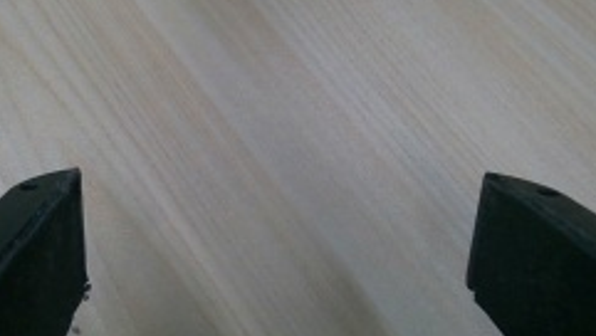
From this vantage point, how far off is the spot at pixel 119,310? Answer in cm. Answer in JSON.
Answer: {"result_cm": 12.4}
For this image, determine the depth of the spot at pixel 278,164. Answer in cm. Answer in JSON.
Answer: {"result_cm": 14.3}
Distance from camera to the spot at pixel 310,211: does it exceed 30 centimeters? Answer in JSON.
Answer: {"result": false}
